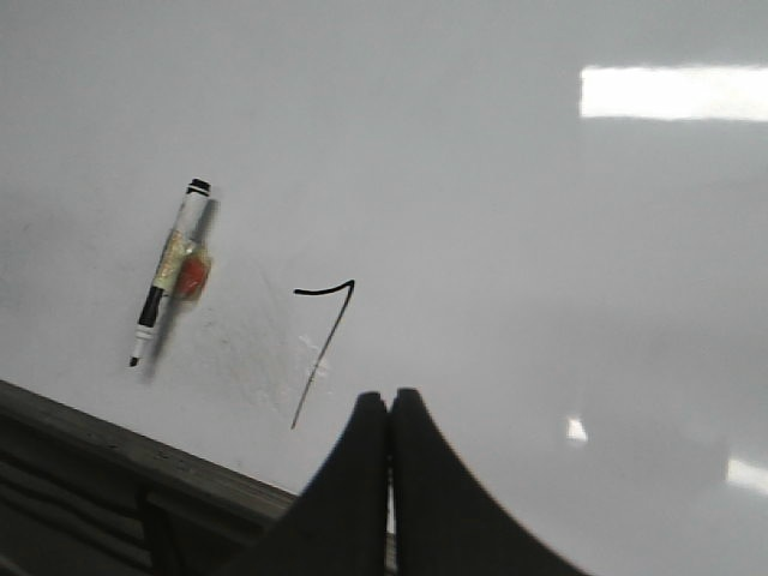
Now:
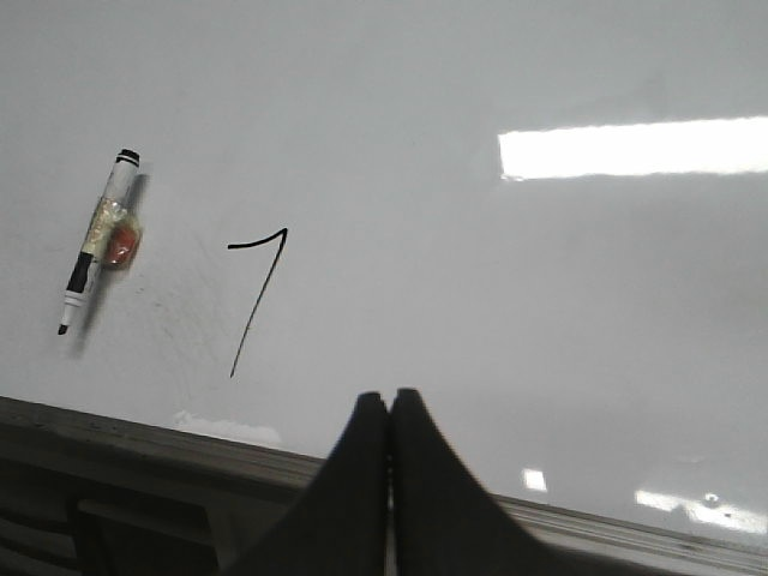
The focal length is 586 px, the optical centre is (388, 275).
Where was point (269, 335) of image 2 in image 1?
[331, 392]
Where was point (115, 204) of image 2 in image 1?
[185, 238]
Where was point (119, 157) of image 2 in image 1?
[190, 188]
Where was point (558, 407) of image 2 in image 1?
[627, 524]
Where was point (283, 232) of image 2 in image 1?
[350, 283]
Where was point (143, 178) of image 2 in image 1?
[213, 204]
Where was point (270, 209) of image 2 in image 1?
[338, 257]
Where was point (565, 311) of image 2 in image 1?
[645, 421]
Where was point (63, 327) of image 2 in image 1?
[134, 359]
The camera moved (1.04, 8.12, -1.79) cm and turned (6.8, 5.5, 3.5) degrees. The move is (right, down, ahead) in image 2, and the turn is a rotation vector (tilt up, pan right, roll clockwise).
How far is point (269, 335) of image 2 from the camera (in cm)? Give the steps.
In image 1: (331, 392)
Lens distortion: small
Without the rotation = (331, 392) rotated by (-6.8, -5.5, -3.5) degrees = (281, 474)
Disparity in y = 474 − 335 = 139 px
Pixels from centre = 474 − 275 = 199 px
Depth = (focal length × move down − pixels from centre × move ahead) / disparity = (586 × 8.12 − 199 × (-1.79)) / 139 = (4758.32 − (-356.21)) / 139 = 5114.53 / 139 = 36.8 cm
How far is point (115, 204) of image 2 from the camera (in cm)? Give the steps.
In image 1: (185, 238)
Lens distortion: small
Without the rotation = (185, 238) rotated by (-6.8, -5.5, -3.5) degrees = (120, 322)
Disparity in y = 322 − 204 = 118 px
Pixels from centre = 322 − 275 = 47 px
Depth = (focal length × move down − pixels from centre × move ahead) / disparity = (586 × 8.12 − 47 × (-1.79)) / 118 = (4758.32 − (-84.13)) / 118 = 4842.45 / 118 = 41.0 cm
